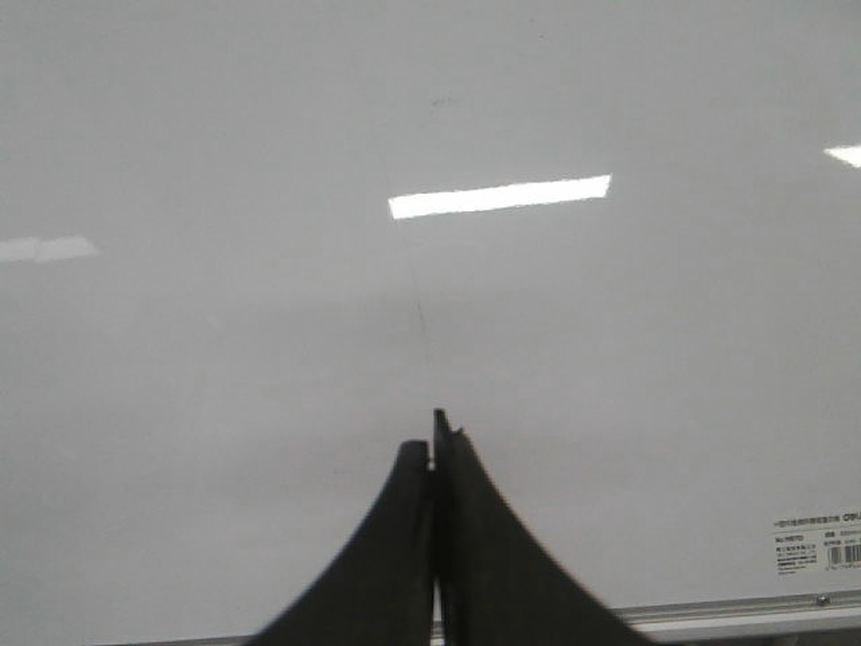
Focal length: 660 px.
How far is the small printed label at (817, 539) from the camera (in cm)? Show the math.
Actual size ≈ 2.5 cm
Edge pixels: (815, 517), (821, 570)
Size in the image = √((821 - 815)² + (570 - 517)²) = 53 px
Distance from the camera = focal length × actual size / size in the image = 660 × 2.5 / 53 = 31.1 cm
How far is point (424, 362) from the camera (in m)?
0.309
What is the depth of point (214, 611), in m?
0.330
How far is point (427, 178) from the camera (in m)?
0.304
